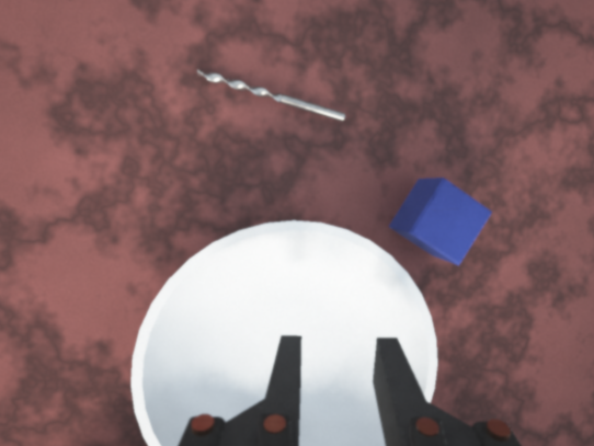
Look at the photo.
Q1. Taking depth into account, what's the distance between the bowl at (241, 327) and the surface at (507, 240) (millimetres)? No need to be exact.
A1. 115

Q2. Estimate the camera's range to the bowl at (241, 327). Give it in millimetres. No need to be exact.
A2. 152

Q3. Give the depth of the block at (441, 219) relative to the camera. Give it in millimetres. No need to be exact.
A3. 138

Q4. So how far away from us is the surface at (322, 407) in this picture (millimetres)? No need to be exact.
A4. 157

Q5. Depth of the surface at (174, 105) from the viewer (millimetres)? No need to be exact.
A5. 146

